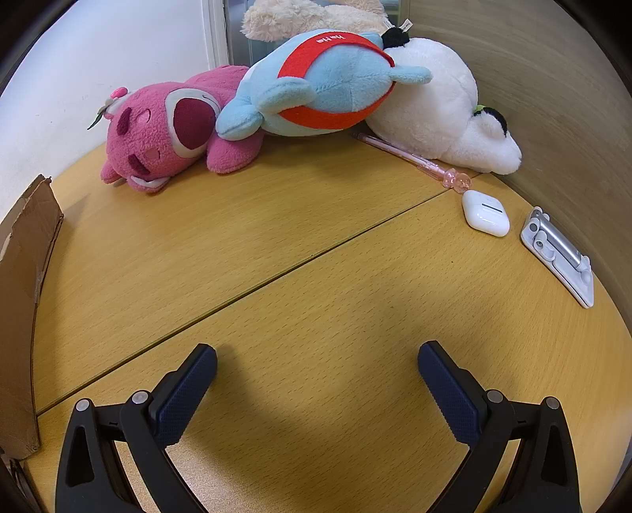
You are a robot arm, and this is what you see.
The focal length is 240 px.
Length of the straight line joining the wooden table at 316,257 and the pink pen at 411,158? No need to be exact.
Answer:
6 in
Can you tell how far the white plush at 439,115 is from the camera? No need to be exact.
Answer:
6 in
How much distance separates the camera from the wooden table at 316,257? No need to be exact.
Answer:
6 in
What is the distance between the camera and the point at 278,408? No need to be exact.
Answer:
4 in
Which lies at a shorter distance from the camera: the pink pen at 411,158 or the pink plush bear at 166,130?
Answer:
the pink plush bear
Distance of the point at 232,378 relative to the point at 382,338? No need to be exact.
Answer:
3 in
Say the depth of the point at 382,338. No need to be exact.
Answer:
5 in
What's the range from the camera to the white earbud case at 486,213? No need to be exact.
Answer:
6 in
